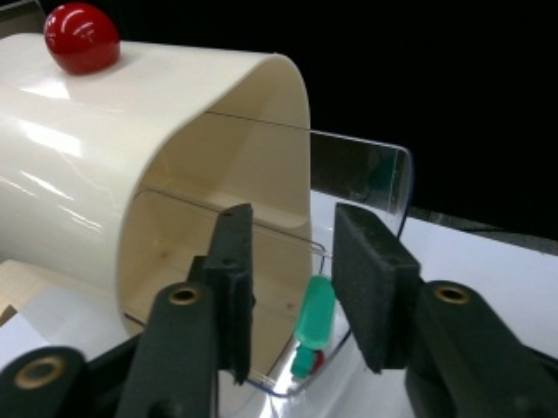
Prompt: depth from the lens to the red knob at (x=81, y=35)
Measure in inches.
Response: 5.3 in.

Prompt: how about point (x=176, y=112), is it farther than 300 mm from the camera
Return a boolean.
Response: False

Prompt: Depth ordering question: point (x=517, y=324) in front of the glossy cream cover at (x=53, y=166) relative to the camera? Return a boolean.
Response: False

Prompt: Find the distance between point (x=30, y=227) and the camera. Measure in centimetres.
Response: 12.2 cm.

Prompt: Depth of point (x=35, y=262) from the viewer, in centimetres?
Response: 13.1 cm.

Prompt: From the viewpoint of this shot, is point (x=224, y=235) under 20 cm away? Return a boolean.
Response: True

